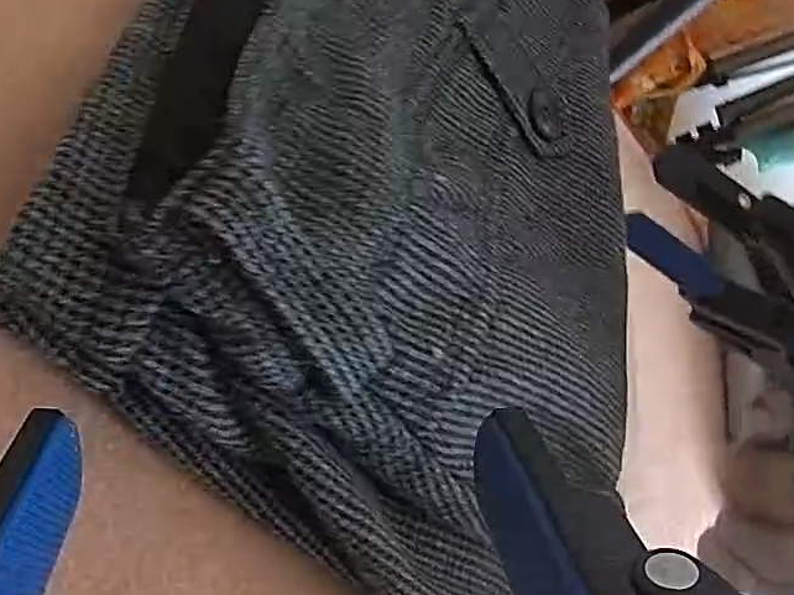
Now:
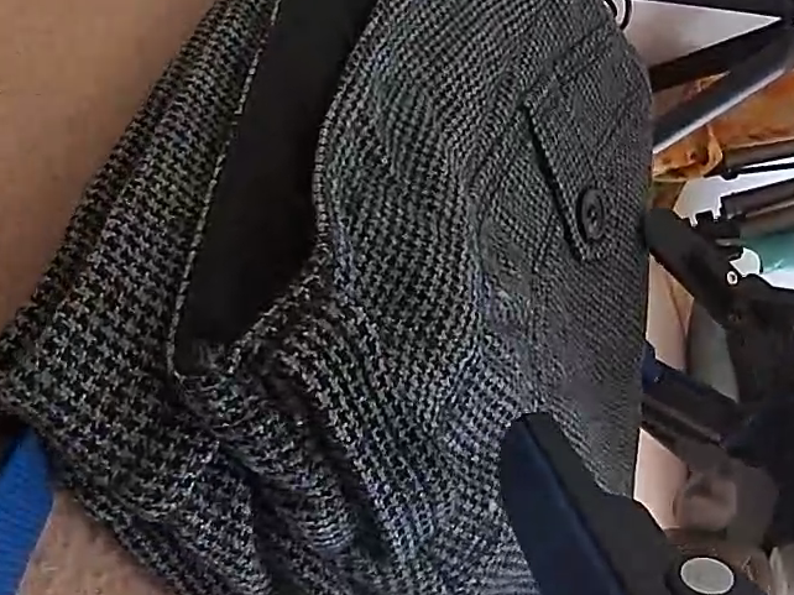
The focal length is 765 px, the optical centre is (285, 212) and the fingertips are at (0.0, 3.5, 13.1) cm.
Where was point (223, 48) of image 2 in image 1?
[161, 4]
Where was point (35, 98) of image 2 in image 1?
[9, 66]
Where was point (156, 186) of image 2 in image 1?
[103, 111]
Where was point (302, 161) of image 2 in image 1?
[225, 75]
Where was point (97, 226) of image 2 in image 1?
[58, 149]
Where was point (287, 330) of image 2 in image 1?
[201, 191]
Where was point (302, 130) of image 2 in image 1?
[227, 53]
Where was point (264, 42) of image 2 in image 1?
out of view
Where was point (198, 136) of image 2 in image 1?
[139, 72]
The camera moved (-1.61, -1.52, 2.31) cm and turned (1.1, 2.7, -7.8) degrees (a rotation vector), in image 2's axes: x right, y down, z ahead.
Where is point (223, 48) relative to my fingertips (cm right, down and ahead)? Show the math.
In image 1: (161, 4)
Lens distortion: small
With the camera's turn undone = (161, 4) rotated by (-1.1, -2.7, 7.8) degrees = (153, 1)
Shift in x = 153 - 223 = -70 px
Pixels from centre = 153 - 285 = -132 px
Depth = (focal length * move right - pixels from centre * move ahead) / shift = (765 * (-1.61) - (-132) * 2.31) / (-70) = (-1231.65 - (-304.92)) / (-70) = -926.73 / (-70) = 13.2 cm
Right of the camera = (x - centre x) * depth / focal length = (223 - 285) * 13.2 / 765 = -1.1 cm
Down from the camera = (y - centre y) * depth / focal length = (48 - 212) * 13.2 / 765 = -2.8 cm
Offset = (right, down, depth) - fingertips = (-1.1, -2.8, 13.2) - (0.0, 3.5, 13.1) = (-1.1, -6.3, 0.1) cm
Between the fingers? no
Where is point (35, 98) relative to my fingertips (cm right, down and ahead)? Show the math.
In image 1: (9, 66)
Lens distortion: too large to triangulate
Depth: about 11.4 cm
Right of the camera: about -3.9 cm
Down from the camera: about -1.8 cm
Offset = (right, down, depth) - fingertips = (-3.9, -1.8, 11.4) - (0.0, 3.5, 13.1) = (-3.9, -5.3, -1.7) cm
Between the fingers? no
